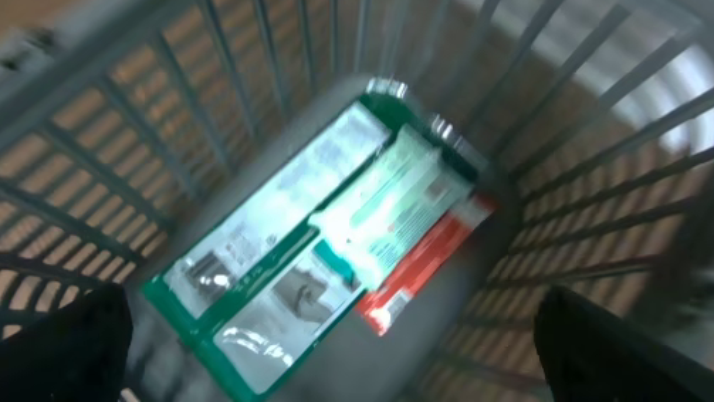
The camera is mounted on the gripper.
Input: does the tool need to go right to center on the red packet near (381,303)
Output: yes
Input: Estimate depth: the red packet.
Output: The depth is 15.4 inches.
